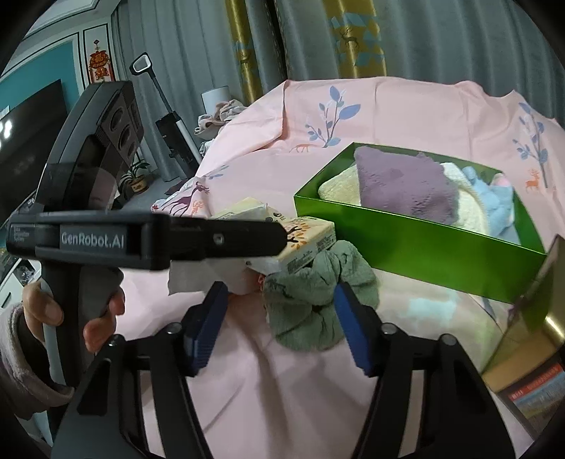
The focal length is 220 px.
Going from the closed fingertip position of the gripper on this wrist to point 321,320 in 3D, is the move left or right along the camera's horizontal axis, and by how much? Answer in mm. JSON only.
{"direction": "right", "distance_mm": 27}

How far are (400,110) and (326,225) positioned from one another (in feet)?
1.441

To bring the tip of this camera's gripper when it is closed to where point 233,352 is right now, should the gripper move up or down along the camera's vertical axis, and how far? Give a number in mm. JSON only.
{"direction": "down", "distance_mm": 65}

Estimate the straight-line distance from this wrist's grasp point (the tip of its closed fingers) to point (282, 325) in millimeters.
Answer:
37

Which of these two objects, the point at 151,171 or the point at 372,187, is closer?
the point at 372,187

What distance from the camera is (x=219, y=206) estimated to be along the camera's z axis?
0.371 m

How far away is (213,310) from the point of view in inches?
3.68

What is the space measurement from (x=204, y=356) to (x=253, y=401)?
8.8cm

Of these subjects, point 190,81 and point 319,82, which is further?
point 190,81

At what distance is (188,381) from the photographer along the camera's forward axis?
0.450ft

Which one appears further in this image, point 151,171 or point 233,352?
point 151,171

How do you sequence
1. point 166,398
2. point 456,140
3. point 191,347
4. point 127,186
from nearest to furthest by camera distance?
point 166,398 < point 191,347 < point 456,140 < point 127,186

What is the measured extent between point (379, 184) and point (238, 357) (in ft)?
0.689

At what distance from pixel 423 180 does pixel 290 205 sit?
0.202m

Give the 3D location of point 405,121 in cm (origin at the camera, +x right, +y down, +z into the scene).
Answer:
(28.9, -26.2, 41.1)

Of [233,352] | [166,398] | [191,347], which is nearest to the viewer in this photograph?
[166,398]

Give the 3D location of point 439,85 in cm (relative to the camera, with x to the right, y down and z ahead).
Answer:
(40.8, -37.9, 35.8)

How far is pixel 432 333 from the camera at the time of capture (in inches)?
5.37

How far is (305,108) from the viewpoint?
1.804ft

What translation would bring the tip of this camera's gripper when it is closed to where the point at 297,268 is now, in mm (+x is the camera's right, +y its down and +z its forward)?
(9, -8, 33)

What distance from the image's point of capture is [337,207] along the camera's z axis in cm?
19.4

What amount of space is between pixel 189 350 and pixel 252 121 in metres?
0.661

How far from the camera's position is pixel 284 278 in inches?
5.84

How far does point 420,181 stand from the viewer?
186 mm

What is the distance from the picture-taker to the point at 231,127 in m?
0.617

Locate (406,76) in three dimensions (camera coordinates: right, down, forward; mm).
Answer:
(509, -643, 619)

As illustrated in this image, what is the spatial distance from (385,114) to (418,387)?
53.9 centimetres
